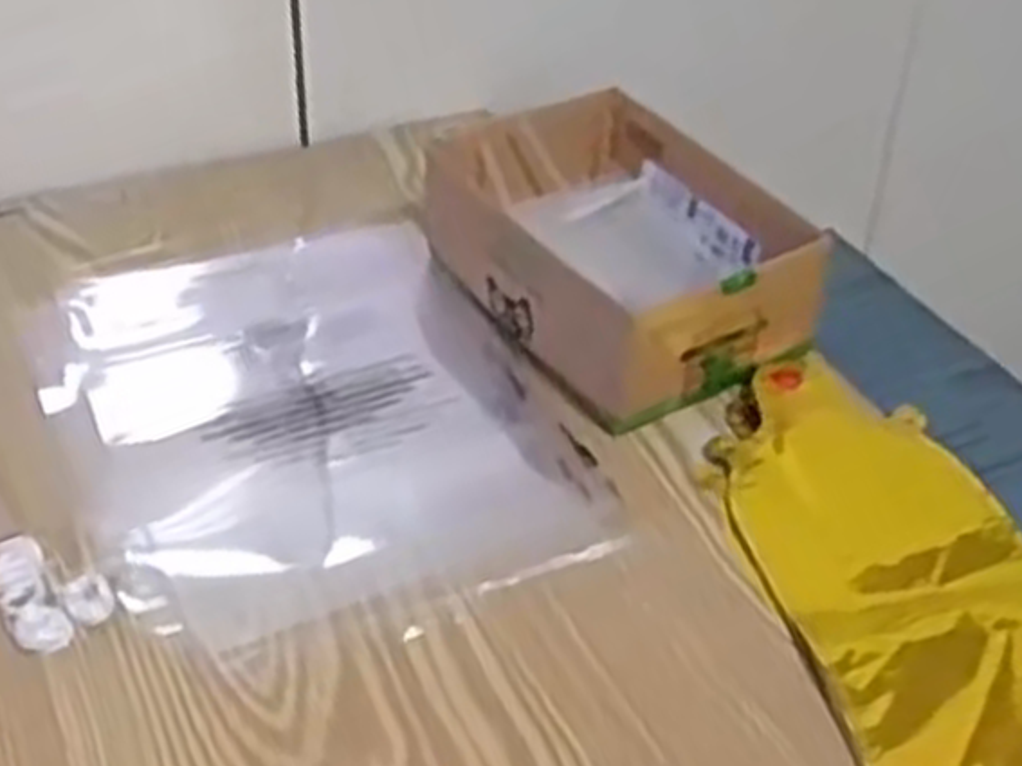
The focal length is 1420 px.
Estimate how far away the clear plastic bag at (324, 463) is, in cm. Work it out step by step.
Endpoints: (96, 565), (584, 443)
True span: about 23.4 cm
Span in the image = sqrt((584 - 96)^2 + (565 - 443)^2) = 503 px
Distance from the camera = focal length * true span / span in the image = 1420 * 23.4 / 503 = 66.1 cm
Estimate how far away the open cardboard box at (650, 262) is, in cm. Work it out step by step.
Endpoints: (470, 124), (748, 375)
True span: about 18.8 cm
Span in the image = sqrt((748 - 470)^2 + (375 - 124)^2) = 375 px
Distance from the camera = focal length * true span / span in the image = 1420 * 18.8 / 375 = 71.2 cm
